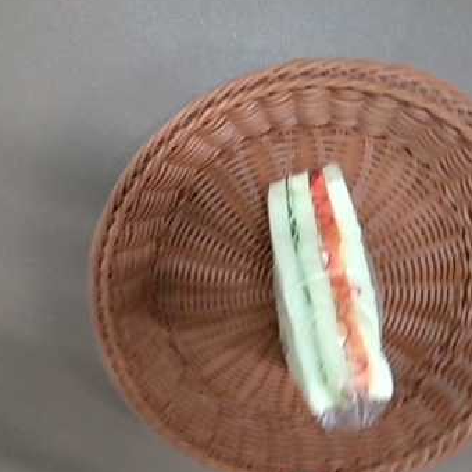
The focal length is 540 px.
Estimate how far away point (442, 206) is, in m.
0.358
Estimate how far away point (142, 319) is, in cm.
39.8
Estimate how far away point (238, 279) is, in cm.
39.0
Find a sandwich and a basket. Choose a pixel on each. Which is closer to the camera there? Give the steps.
Sandwich: pixel (329, 295), depth ≈ 30.3 cm
Basket: pixel (183, 315), depth ≈ 40.6 cm
Compare the depths: 30.3 < 40.6
Closer: sandwich
